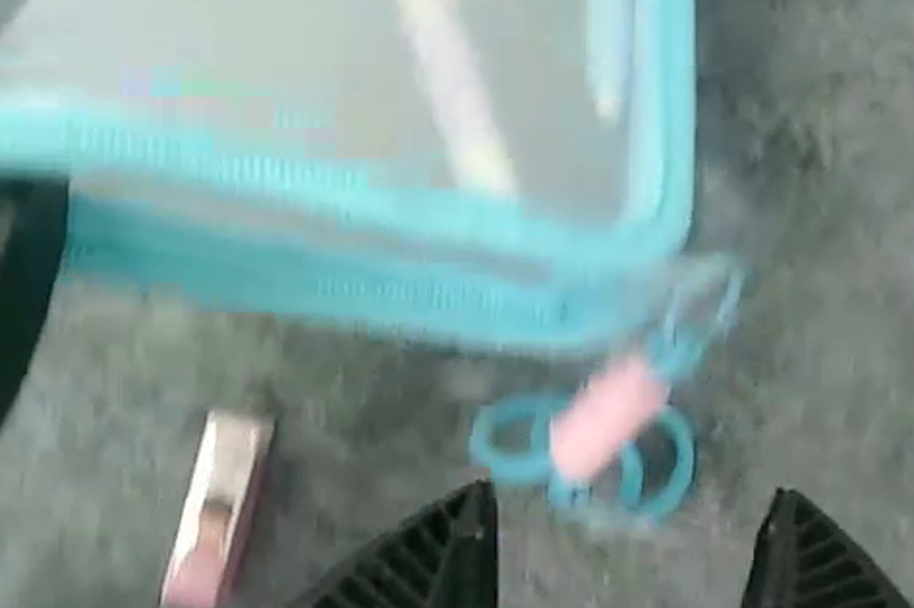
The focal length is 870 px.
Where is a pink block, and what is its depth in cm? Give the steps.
Pixel: (211, 516)
Edge pixels: (184, 505), (249, 522)
Apparent span = sqrt((249 - 184)^2 + (522 - 505)^2) = 67 px
Physical span ≈ 1.8 cm
Distance from the camera = focal length * physical span / apparent span = 870 * 1.8 / 67 = 23.4 cm
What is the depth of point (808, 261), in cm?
25.9
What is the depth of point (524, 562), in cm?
26.5
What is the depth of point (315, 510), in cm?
26.5
